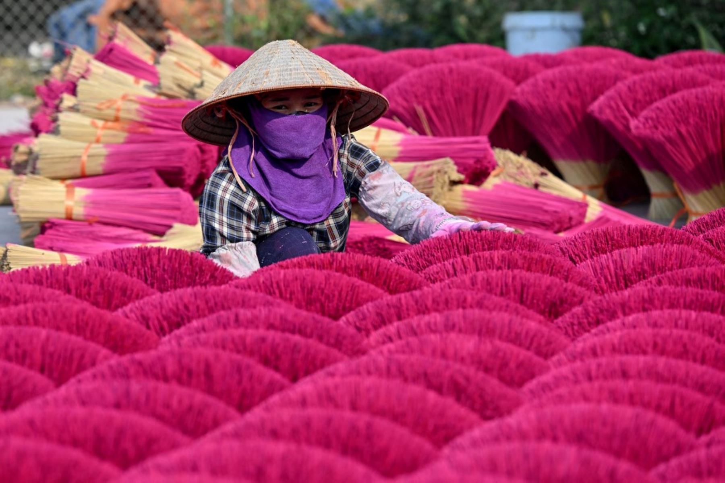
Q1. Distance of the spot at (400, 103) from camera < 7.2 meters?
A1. yep

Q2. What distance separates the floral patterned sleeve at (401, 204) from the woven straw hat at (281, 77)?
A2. 0.37 meters

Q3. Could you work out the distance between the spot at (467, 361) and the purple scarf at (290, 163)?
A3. 1.05 meters

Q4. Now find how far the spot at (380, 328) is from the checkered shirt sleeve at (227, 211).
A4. 0.84 meters

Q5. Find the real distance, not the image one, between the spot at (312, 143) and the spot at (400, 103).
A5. 1.36 meters

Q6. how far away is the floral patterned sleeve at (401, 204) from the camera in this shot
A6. 3.23 meters

